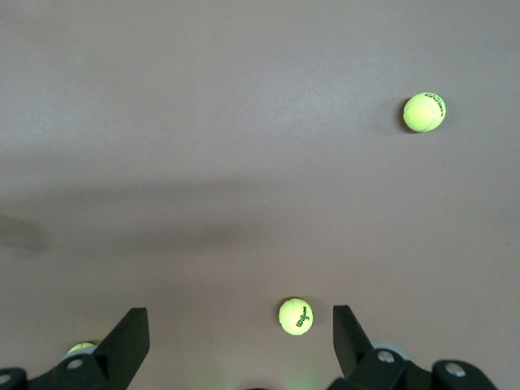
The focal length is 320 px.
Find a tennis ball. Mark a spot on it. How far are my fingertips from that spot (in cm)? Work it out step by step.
Where the fingertips would meet: pixel (241, 310), depth: about 16.4 cm
Tennis ball: pixel (425, 110), depth: about 54.0 cm
Forward = object depth - fingertip depth = 54.0 - 16.4 = 37.6 cm
Right of the fingertips: about 29.3 cm
Down from the fingertips: about -20.9 cm
Total distance = sqrt(forward^2 + right^2 + down^2) = sqrt(37.6^2 + 29.3^2 + (-20.9)^2) = 52.0 cm
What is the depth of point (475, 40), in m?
0.556
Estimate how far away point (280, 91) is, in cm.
58.1
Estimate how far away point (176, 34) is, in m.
0.564
